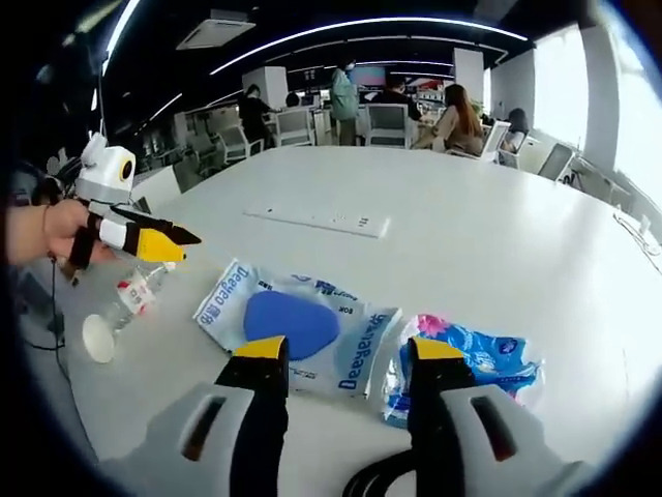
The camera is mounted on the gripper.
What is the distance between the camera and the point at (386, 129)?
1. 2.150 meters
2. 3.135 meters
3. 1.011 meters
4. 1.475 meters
1
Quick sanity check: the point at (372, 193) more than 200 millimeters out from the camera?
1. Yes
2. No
1
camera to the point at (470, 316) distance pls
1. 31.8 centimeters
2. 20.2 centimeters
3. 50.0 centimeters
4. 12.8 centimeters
2
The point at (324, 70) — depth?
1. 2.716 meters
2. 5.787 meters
1
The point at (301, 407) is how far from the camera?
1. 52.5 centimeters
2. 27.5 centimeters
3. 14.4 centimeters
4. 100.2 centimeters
3
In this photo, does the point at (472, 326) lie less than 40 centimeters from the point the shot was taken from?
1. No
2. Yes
2
